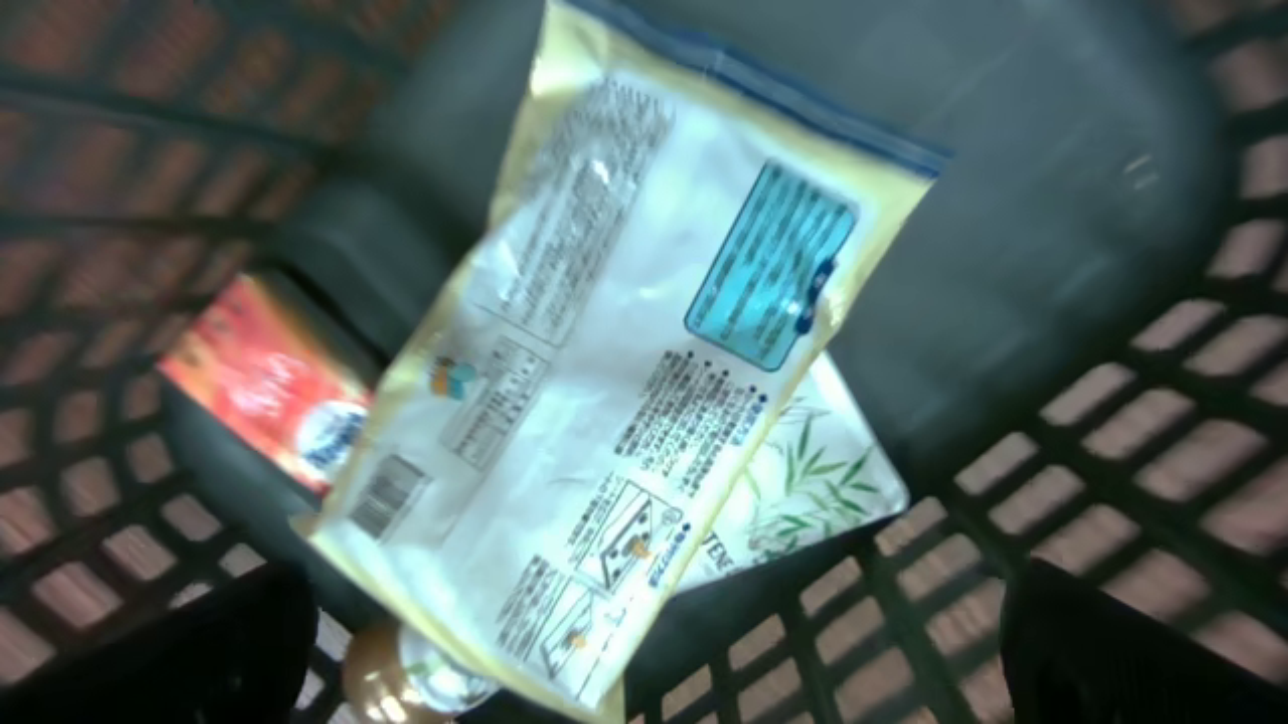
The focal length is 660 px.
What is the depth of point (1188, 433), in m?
0.18
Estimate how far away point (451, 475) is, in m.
0.21
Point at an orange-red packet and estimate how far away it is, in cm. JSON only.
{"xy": [252, 365], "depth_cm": 22.5}
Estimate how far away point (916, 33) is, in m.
0.21
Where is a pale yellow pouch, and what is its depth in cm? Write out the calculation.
Position in the image: (705, 202)
Endpoints: (462, 663), (753, 65)
Span in pixels = sqrt((753 - 462)^2 + (663 - 65)^2) = 665 px
Actual span ≈ 20.6 cm
Depth = focal length * actual span / span in pixels = 660 * 20.6 / 665 = 20.4 cm
